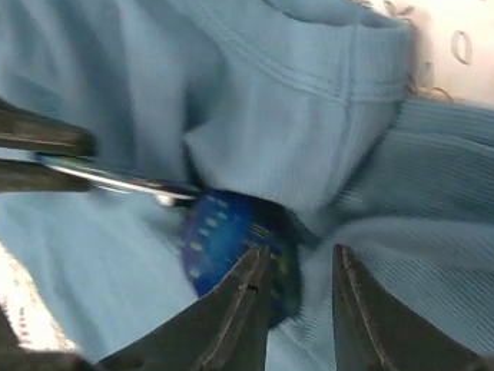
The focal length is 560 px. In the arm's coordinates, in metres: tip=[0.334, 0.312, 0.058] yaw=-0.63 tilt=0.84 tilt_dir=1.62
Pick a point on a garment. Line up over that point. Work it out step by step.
Garment: pixel (159, 17)
Where the gripper would land: (364, 224)
Error right in the image ≈ -0.080 m
Error up in the image ≈ 0.064 m
Image right, in the arm's axes = (cos(yaw), sin(yaw)) = (cos(-0.63), sin(-0.63)) = (0.808, -0.589)
Image up, in the arm's axes = (-sin(yaw), cos(yaw)) = (0.589, 0.808)
Move = error right * image right + error up * image up = -0.080 * (0.808, -0.589) + 0.064 * (0.589, 0.808) = (-0.027, 0.099) m
Target = tip + move = (0.334, 0.312) + (-0.027, 0.099) = (0.307, 0.411) m
Length of the move = sqrt((-0.027)^2 + 0.099^2) = 0.103 m
Lined up to begin with (within 0.02 m)? 0.103 >= 0.02, so no
